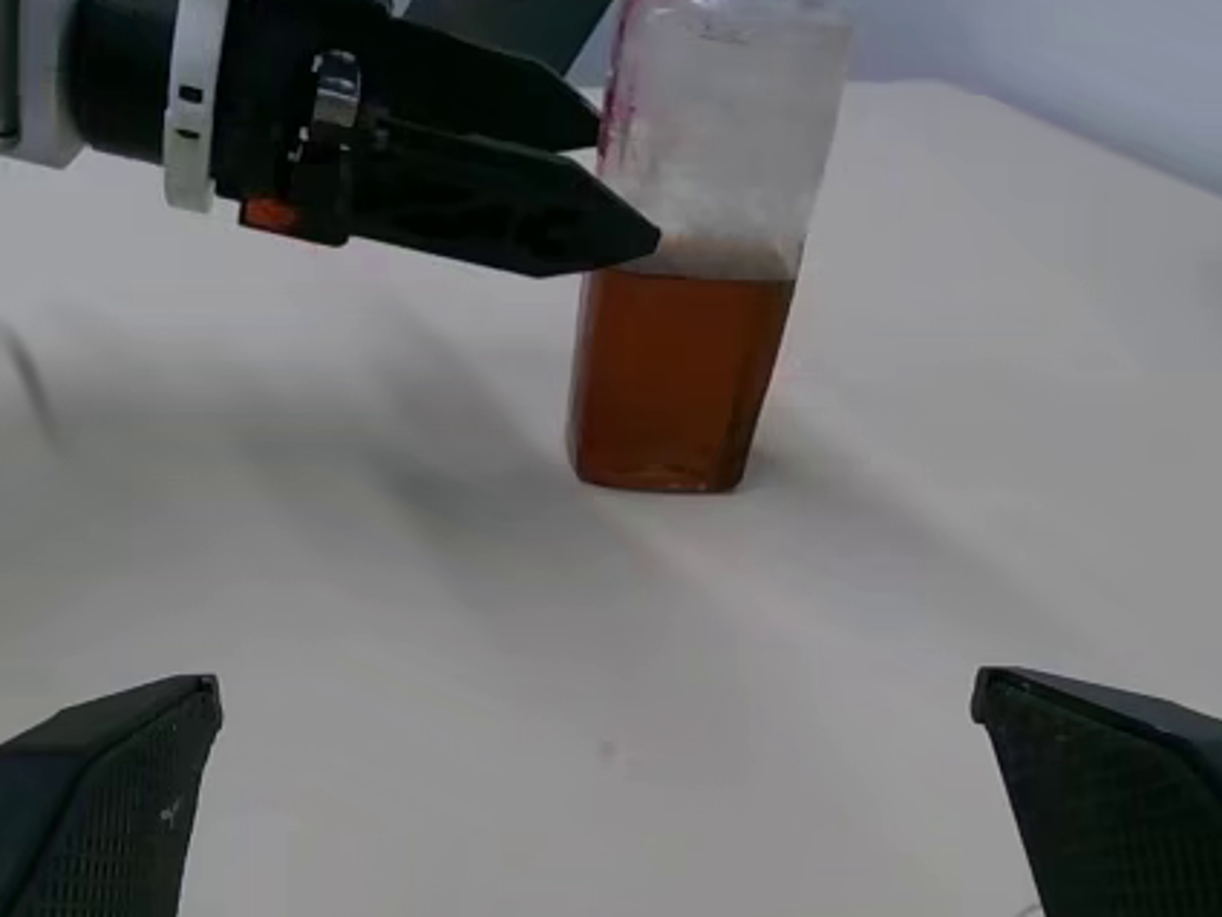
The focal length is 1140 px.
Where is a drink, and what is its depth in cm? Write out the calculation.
Position in the image: (678, 350)
Edges: (574, 371), (763, 390)
Size in the image = √((763 − 574)² + (390 − 371)²) = 190 px
True size ≈ 5.7 cm
Distance = focal length × true size / size in the image = 1140 × 5.7 / 190 = 34.2 cm
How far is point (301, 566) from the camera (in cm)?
31.2
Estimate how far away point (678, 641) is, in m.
0.301
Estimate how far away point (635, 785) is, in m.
0.257
